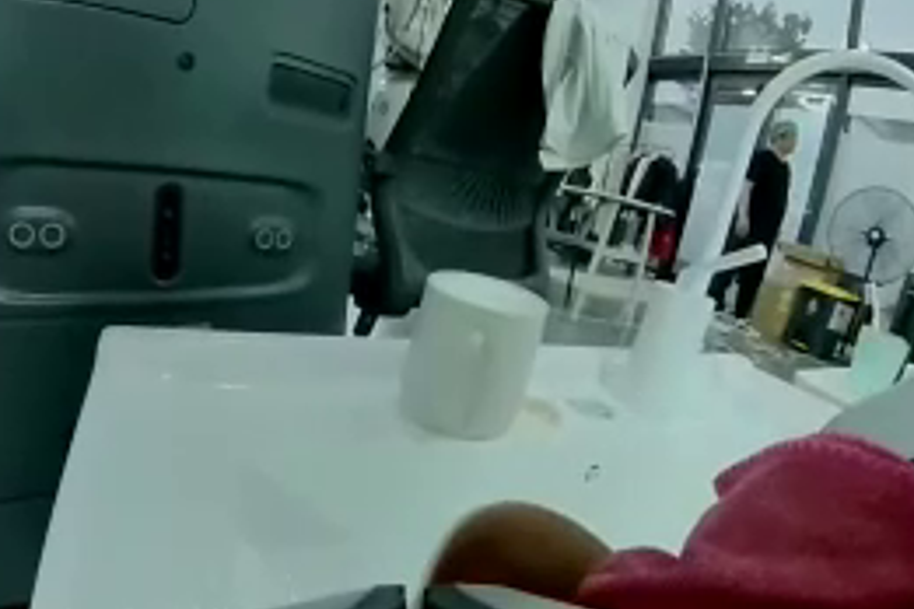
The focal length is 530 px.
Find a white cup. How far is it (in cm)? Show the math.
Pixel: (478, 334)
Endpoints: (411, 342), (526, 370)
Span in the image = √((526 − 411)² + (370 − 342)²) = 118 px
True span ≈ 7.6 cm
Depth = focal length × true span / span in the image = 530 × 7.6 / 118 = 34.1 cm
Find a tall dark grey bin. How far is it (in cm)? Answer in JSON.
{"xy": [120, 1], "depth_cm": 37.1}
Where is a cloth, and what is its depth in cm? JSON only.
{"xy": [586, 57], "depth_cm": 80.4}
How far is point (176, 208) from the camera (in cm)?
47.1
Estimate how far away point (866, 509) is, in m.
0.088
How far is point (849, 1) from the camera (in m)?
3.543
